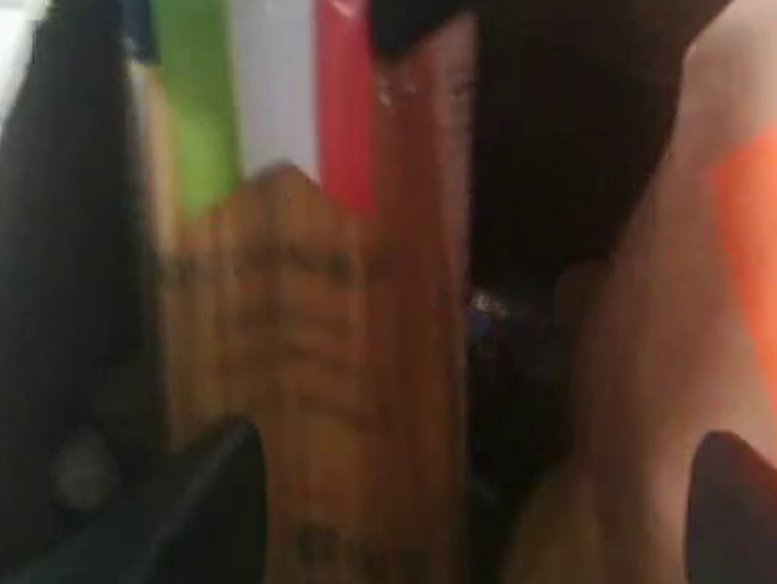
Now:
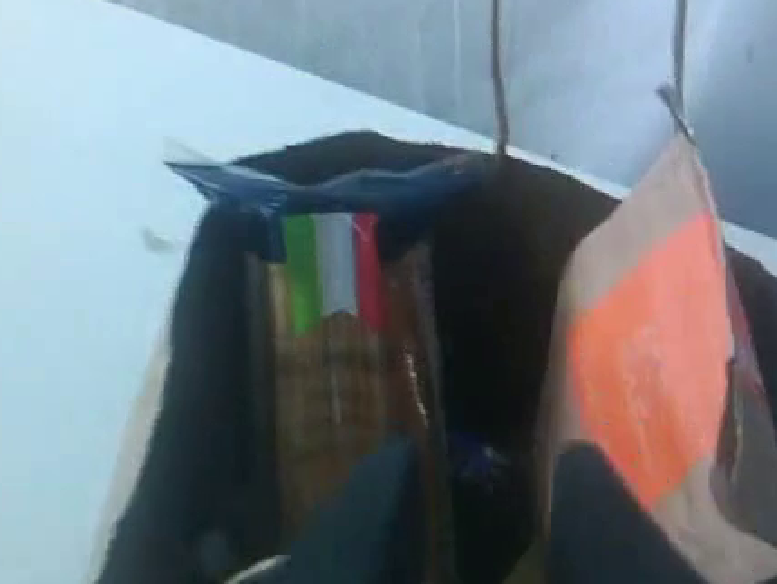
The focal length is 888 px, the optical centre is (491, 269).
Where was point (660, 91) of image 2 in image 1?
out of view
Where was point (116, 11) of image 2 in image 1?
out of view
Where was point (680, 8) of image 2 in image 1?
out of view
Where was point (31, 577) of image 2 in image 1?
out of view
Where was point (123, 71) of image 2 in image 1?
out of view
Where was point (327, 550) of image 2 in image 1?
on the gripper
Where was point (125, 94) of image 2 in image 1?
out of view
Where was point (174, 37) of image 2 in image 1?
out of view
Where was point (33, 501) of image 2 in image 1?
out of view
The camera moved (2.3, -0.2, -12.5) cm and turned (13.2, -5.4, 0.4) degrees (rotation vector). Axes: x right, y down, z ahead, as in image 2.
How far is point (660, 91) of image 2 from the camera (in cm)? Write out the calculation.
Match in image 1: out of view, so can't triangulate
Depth by eye ≈ 69.8 cm
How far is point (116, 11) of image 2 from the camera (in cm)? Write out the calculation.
Match in image 1: out of view, so can't triangulate
Depth by eye ≈ 81.7 cm
